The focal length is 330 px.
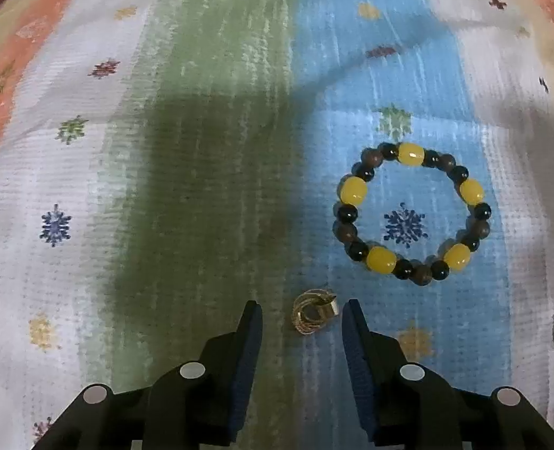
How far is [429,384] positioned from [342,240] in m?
0.088

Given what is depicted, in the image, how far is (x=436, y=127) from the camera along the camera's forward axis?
164 mm

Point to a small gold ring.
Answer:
(313, 317)

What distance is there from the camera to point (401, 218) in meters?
0.152

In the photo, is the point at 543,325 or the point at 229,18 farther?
the point at 229,18

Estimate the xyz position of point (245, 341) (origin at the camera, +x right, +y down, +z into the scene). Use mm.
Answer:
(-10, 34, 92)

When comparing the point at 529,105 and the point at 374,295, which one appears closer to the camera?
the point at 374,295

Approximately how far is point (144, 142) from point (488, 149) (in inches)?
7.73

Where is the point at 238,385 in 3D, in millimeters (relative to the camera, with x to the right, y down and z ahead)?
(-11, 42, 78)

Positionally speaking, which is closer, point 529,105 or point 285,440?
point 285,440

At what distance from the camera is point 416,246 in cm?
14.8

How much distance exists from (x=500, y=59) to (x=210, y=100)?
0.684 ft

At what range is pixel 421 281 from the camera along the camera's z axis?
0.140 m

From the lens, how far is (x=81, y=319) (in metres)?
0.135

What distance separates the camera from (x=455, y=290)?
14.1cm

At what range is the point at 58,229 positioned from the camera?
14.9 cm

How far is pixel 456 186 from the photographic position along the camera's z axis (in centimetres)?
15.5

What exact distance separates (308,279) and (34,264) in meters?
0.148
